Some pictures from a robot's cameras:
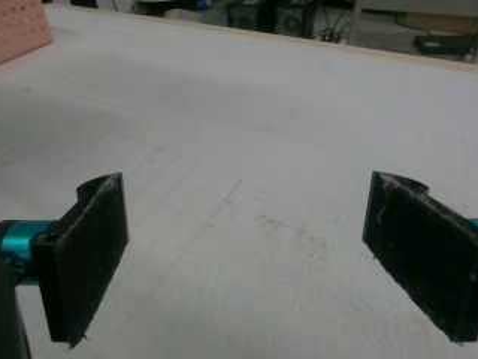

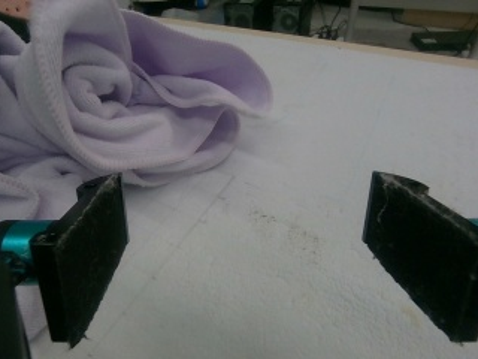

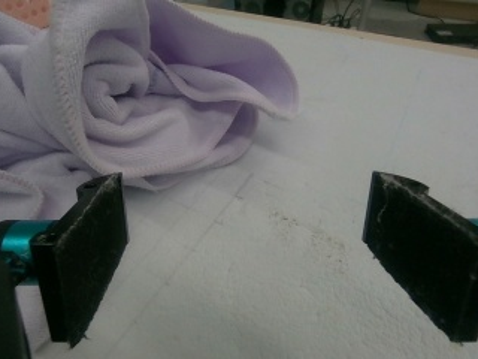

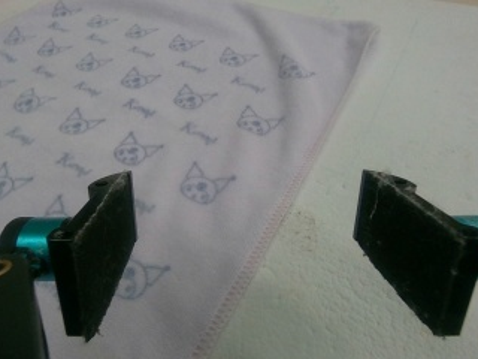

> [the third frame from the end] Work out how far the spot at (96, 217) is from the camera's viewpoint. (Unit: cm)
7.9
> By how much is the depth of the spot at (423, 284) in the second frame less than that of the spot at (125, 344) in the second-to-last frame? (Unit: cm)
6.4
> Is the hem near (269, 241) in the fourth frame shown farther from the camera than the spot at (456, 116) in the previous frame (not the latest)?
no
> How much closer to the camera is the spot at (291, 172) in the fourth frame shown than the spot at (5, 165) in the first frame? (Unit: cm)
6.6
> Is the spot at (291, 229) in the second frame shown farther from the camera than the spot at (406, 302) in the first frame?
yes
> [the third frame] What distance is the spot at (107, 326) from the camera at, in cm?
15.1
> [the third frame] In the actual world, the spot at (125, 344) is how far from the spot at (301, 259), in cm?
9.8
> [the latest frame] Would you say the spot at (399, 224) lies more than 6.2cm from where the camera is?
yes
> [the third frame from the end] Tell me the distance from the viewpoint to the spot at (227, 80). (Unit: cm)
25.8
